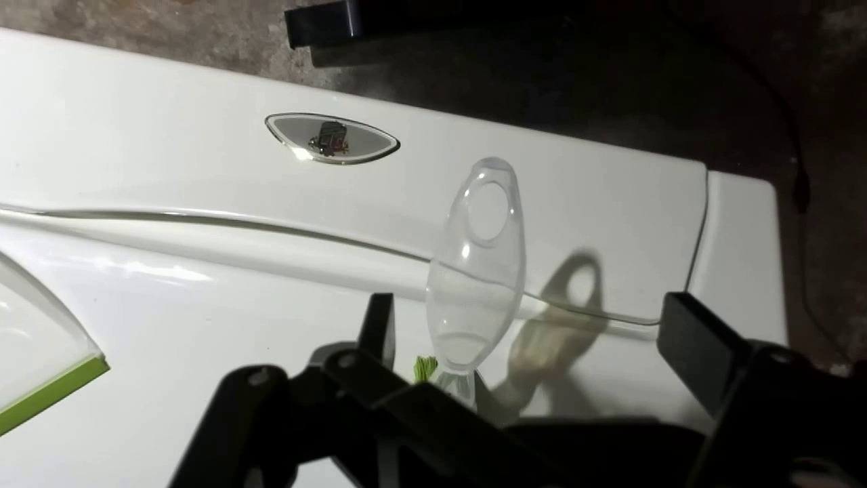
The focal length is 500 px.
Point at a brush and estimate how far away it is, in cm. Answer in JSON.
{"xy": [476, 301], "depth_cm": 32.9}
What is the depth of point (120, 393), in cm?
33.0
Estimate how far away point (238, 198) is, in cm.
32.3
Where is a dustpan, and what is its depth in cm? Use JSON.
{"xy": [40, 346], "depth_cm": 31.5}
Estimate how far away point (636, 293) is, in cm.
33.6
